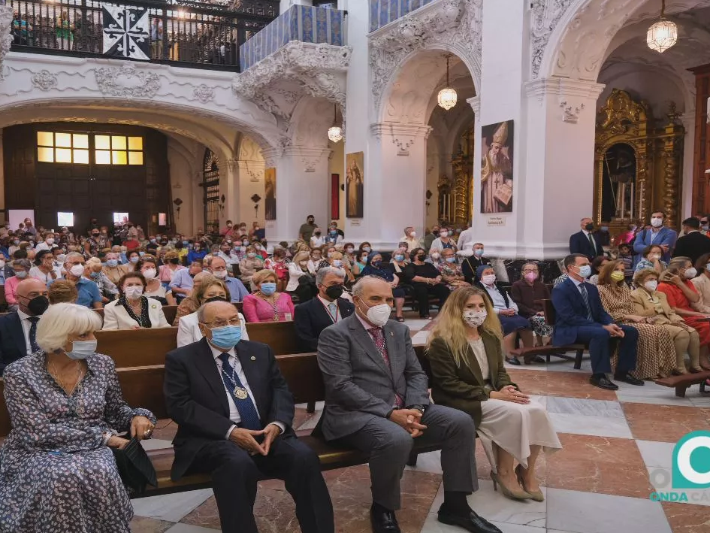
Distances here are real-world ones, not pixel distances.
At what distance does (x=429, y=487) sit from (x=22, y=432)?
7.40 ft

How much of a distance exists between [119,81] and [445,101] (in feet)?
29.1

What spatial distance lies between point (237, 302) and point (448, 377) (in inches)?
144

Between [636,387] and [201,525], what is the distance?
14.6ft

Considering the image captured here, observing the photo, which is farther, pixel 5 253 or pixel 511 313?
pixel 5 253

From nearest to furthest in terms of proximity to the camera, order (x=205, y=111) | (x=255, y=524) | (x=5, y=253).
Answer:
(x=255, y=524) → (x=5, y=253) → (x=205, y=111)

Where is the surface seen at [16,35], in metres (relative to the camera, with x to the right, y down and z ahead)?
(-8.32, -5.66, 15.91)

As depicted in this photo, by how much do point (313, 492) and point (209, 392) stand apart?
72 centimetres

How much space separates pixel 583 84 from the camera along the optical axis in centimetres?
1090

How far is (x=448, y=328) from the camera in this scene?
4008mm

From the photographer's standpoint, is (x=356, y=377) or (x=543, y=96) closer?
(x=356, y=377)

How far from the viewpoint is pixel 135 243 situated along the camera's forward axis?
17.3 metres

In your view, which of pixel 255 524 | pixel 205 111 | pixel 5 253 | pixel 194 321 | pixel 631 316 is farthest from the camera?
pixel 205 111

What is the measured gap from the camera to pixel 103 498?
2701 mm

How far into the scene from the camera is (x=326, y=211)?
19791 mm

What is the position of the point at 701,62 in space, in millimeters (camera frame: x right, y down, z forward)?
(7014, -4129, 13728)

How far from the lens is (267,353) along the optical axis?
3515mm

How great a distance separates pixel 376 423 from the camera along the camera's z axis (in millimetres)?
3433

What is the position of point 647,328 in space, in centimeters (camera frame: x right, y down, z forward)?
(278, 59, 642)

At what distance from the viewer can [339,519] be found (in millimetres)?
3496

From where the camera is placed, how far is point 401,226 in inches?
607

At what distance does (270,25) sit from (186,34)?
268cm

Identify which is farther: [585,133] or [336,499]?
[585,133]
